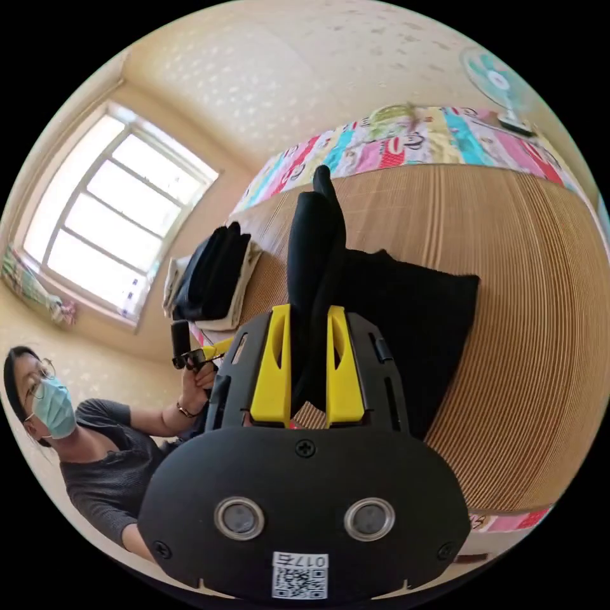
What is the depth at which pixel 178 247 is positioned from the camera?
1436 millimetres

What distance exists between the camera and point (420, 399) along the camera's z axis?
0.229m

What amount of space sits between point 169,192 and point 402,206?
7.134 feet

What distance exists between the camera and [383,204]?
415 mm

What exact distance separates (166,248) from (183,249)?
0.182 metres

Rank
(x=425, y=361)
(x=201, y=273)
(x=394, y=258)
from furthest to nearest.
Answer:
(x=201, y=273) → (x=394, y=258) → (x=425, y=361)

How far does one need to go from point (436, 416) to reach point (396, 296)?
0.732 feet

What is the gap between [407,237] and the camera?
1.133 feet

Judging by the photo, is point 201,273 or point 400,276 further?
point 201,273

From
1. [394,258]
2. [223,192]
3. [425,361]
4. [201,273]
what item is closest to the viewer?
[425,361]

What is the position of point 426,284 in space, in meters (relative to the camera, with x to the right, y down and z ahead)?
(0.218, -0.050, 0.276)

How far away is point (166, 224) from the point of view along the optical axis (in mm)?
1369

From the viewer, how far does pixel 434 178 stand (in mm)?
332

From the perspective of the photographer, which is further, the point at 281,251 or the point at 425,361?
the point at 281,251

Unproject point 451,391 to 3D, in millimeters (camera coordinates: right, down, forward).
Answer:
(238, 129, 213)

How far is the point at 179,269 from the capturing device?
71.8 cm

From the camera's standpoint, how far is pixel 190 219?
1.421 m

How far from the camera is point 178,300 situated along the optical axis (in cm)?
60.6

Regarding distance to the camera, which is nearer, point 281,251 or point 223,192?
point 281,251

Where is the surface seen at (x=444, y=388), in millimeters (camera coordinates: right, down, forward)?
(226, 124, 220)

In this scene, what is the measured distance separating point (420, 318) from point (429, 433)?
199 mm

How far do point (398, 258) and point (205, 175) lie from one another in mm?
2176

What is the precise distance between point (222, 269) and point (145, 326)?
5.341 ft
